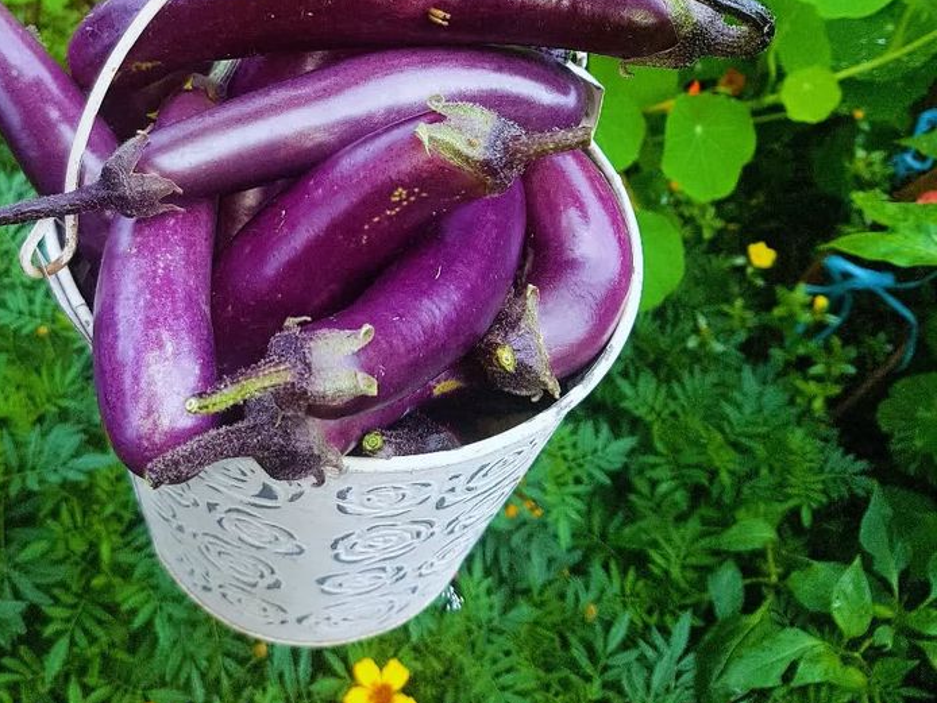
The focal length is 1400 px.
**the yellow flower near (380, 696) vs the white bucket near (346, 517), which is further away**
the yellow flower

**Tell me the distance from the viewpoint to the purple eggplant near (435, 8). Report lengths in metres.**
0.407 metres

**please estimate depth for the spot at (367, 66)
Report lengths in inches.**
15.8 inches

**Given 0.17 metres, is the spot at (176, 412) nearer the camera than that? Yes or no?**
no

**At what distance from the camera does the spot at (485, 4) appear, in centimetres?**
40.6 centimetres

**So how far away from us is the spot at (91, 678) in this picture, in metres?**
0.505 metres

